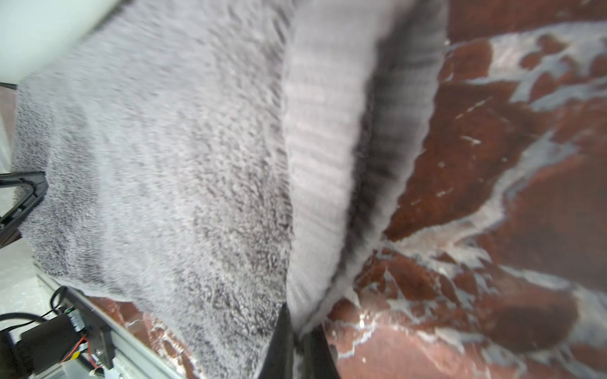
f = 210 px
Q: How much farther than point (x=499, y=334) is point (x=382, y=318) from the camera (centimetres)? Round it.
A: 2 cm
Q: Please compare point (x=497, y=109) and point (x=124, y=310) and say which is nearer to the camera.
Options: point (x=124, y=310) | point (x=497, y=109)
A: point (x=497, y=109)
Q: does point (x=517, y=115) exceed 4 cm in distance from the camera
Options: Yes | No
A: Yes
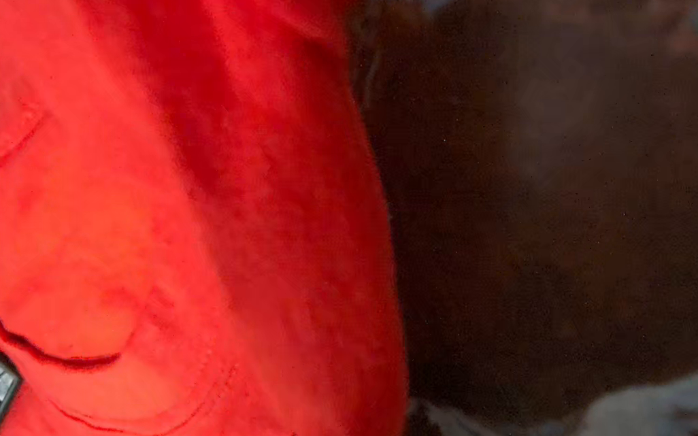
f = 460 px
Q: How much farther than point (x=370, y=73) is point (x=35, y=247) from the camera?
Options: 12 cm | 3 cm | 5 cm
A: 5 cm
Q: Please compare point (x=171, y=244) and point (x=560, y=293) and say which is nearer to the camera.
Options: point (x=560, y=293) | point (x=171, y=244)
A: point (x=560, y=293)
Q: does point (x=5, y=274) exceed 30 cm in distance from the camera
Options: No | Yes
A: No
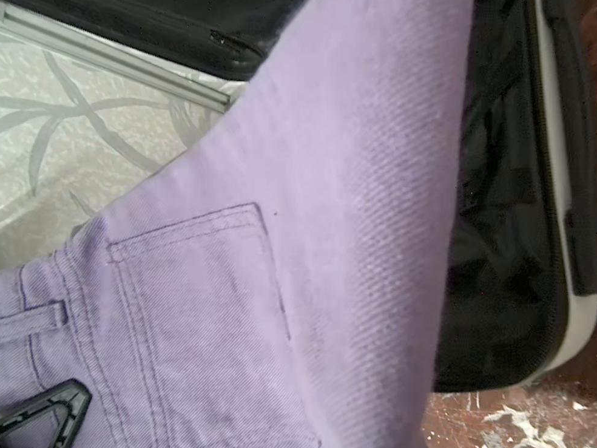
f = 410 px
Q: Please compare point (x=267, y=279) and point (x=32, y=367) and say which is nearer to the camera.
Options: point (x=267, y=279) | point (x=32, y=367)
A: point (x=267, y=279)
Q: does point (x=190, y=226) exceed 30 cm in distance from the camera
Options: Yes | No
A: No
